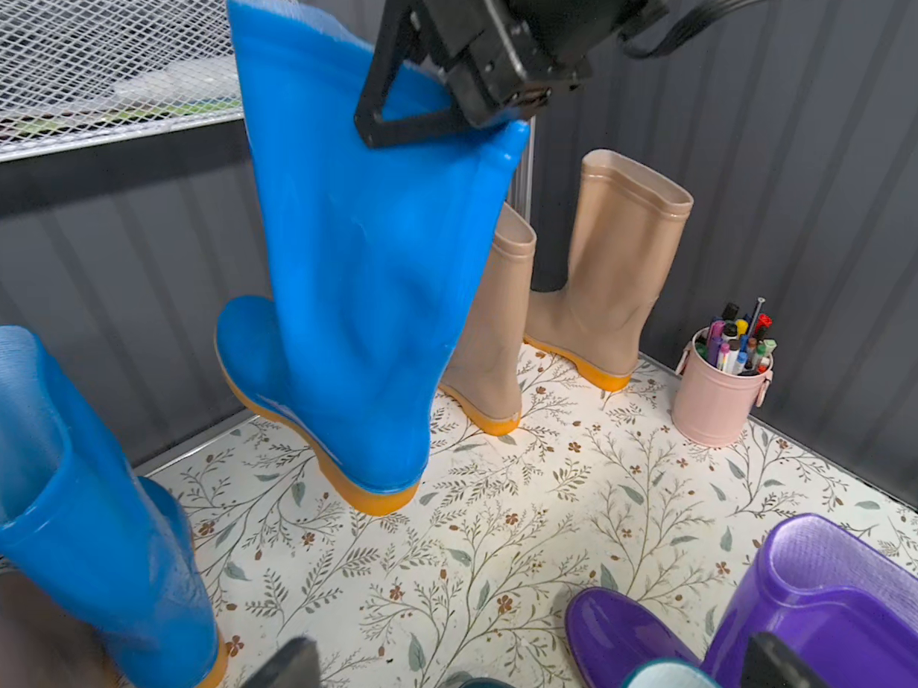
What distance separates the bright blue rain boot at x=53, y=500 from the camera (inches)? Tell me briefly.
Estimated at 9.4 in.
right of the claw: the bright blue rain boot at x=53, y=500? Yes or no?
no
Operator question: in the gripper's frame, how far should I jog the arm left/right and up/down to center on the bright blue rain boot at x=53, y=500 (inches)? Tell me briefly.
It's 8.9 in to the left and 2.8 in down.
